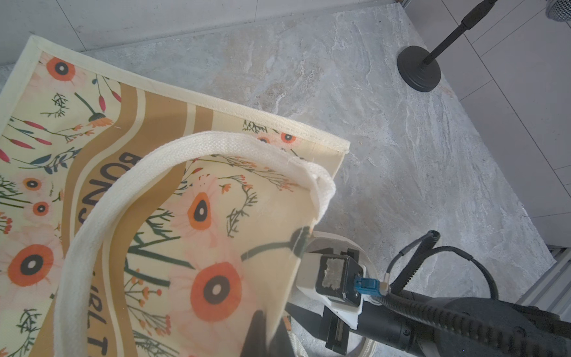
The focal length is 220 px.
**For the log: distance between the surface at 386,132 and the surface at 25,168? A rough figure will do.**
Around 59 centimeters.

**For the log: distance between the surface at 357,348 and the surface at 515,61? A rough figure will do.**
Around 67 centimeters.

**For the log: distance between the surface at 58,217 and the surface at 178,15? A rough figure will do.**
Around 36 centimeters.

